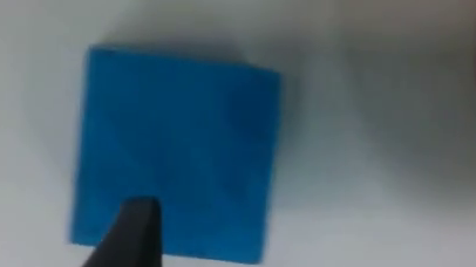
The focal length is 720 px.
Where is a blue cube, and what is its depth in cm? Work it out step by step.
Position in the image: (176, 153)
Endpoints: (164, 252), (187, 56)
Size in pixels = sqrt((187 - 164)**2 + (252 - 56)**2) = 197 px
Real size ~ 4.9 cm
Depth = focal length * real size / size in pixels = 720 * 4.9 / 197 = 17.9 cm
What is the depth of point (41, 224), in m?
0.23
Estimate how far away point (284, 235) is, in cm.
23.0
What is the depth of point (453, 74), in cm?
23.4
